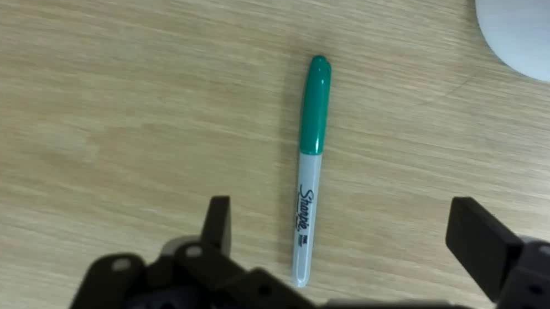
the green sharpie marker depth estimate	20cm
